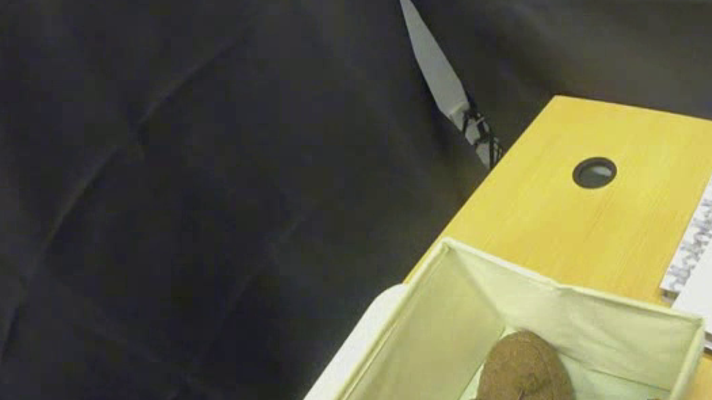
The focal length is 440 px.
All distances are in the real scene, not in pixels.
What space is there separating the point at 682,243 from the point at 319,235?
714mm

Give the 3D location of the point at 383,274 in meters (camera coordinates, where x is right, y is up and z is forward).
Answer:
(0.061, -0.201, 1.050)

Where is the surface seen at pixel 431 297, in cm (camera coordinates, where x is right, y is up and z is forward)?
(5.4, -8.2, 31.6)

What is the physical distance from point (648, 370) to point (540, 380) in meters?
0.092

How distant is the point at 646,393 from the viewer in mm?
286

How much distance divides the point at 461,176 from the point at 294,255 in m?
0.470

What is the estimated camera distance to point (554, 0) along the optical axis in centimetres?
57.7

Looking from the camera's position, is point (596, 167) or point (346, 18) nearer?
point (596, 167)

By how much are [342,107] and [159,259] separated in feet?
1.576

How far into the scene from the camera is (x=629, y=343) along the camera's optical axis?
24.3 cm

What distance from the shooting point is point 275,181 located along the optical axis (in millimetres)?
862

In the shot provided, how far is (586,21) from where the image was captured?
55.9cm

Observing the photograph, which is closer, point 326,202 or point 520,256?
point 520,256

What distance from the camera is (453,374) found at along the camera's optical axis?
0.361 metres

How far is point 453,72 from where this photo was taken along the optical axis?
96.4cm

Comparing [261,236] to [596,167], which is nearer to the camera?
[596,167]

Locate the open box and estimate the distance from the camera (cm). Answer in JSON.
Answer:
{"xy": [463, 304], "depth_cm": 33.9}

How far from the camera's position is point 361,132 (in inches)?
36.12
